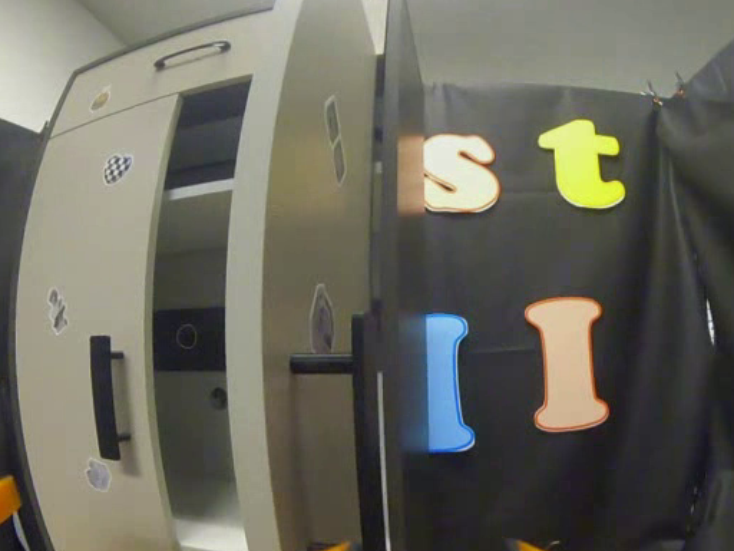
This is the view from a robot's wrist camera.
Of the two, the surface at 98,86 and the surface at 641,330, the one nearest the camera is the surface at 98,86.
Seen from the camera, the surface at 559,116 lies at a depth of 1059 millimeters.
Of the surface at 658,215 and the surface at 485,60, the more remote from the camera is the surface at 485,60.
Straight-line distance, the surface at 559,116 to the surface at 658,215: 385 millimeters.
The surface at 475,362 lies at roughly 895 millimeters from the camera.
